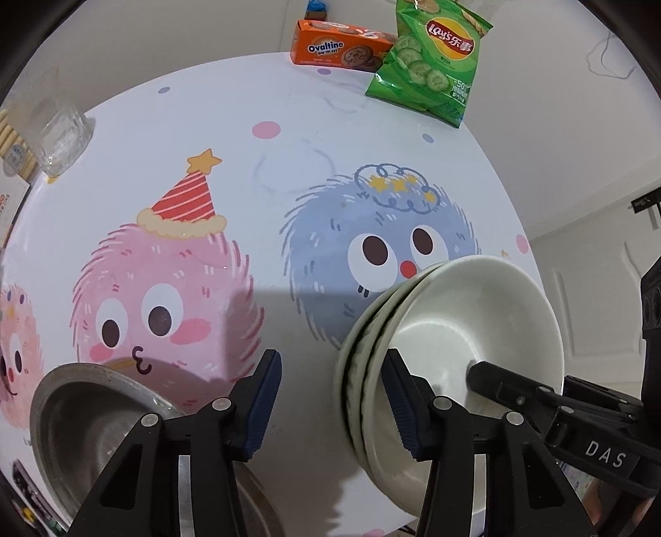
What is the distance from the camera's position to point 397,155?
209 mm

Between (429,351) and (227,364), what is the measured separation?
0.121m

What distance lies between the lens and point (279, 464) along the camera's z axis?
13.8 cm

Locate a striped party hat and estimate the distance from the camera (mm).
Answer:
(187, 202), 156 mm

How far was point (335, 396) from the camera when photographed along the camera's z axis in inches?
5.89

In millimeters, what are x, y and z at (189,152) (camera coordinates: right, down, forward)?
(-117, -113, 163)

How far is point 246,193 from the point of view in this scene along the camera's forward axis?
0.551 feet

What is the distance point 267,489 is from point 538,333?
0.650ft

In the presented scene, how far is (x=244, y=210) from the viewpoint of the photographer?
0.165 meters

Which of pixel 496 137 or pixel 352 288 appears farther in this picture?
pixel 496 137

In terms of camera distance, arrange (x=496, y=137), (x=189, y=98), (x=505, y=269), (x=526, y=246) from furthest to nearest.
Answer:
(x=496, y=137) > (x=526, y=246) > (x=189, y=98) > (x=505, y=269)

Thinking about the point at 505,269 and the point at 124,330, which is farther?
the point at 124,330

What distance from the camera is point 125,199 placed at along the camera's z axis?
143 mm

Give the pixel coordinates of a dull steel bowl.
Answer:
(95, 417)

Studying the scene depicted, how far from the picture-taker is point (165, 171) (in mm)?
155

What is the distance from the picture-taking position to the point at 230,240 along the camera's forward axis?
0.522 ft

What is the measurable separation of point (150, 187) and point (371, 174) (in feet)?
0.598

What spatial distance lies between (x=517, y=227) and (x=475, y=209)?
7.7 centimetres

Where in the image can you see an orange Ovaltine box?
(343, 48)

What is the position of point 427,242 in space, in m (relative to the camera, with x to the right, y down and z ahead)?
(0.078, -0.040, 0.196)
